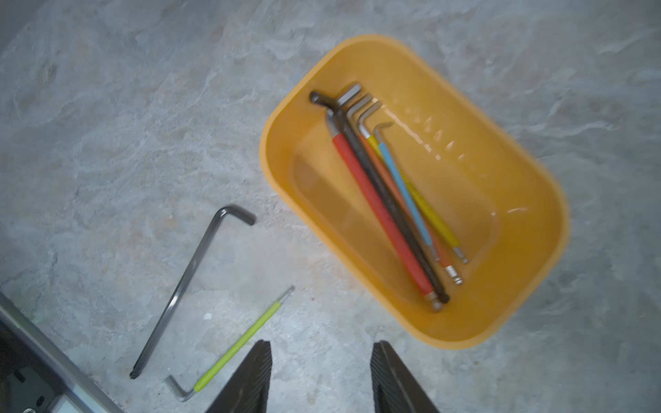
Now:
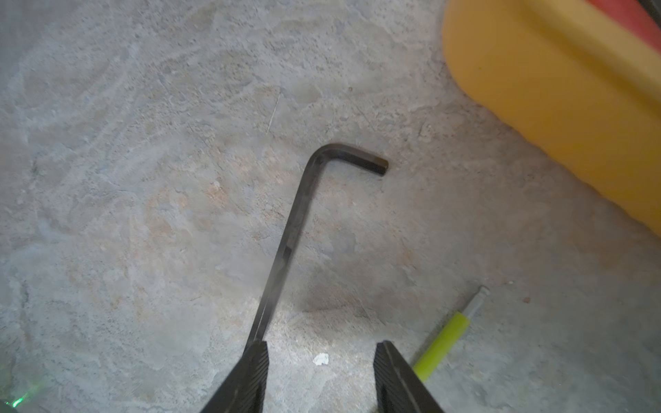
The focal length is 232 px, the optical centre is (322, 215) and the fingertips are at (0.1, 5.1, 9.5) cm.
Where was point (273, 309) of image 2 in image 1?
[187, 286]
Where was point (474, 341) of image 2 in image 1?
[285, 317]
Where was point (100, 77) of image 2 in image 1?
[122, 152]
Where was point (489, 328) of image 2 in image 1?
[293, 311]
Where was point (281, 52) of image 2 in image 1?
[214, 157]
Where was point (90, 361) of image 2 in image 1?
[83, 301]
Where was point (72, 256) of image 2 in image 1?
[86, 242]
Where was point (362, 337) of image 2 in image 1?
[230, 307]
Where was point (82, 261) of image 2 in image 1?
[91, 245]
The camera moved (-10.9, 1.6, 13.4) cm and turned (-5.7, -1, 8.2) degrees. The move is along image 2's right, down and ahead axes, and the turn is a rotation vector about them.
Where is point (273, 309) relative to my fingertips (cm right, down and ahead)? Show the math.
Same point in image 1: (187, 286)
Lens distortion: small
With the camera's turn undone = (187, 286) rotated by (5.7, 1, -8.2) degrees = (206, 278)
Shift in x = 206 - 273 = -67 px
Pixels from centre = 206 - 322 = -116 px
Depth = (focal length · move right - pixels from centre · move ahead) / shift = (232 · (-10.9) - (-116) · 13.4) / (-67) = (-2528.8 - (-1554.4)) / (-67) = -974.4 / (-67) = 14.5 cm
Right of the camera ≈ -3.1 cm
Down from the camera ≈ 5.5 cm
From the fingertips = (right, down, depth) - fingertips = (-3.1, 5.5, 14.5) - (0.1, 5.1, 9.5) = (-3.2, 0.4, 5.0) cm
Between the fingers? no
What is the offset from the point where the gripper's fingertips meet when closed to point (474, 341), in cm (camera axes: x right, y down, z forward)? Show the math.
Same point in image 1: (285, 317)
Lens distortion: small
With the camera's turn undone = (285, 317) rotated by (5.7, 1, -8.2) degrees = (303, 294)
Shift in x = 303 - 474 = -171 px
Pixels from centre = 303 - 322 = -19 px
Depth = (focal length · move right - pixels from centre · move ahead) / shift = (232 · (-10.9) - (-19) · 13.4) / (-171) = (-2528.8 - (-254.6)) / (-171) = -2274.2 / (-171) = 13.3 cm
Right of the camera ≈ 8.8 cm
Down from the camera ≈ 6.8 cm
From the fingertips = (right, down, depth) - fingertips = (8.8, 6.8, 13.3) - (0.1, 5.1, 9.5) = (8.7, 1.7, 3.8) cm
Between the fingers? no
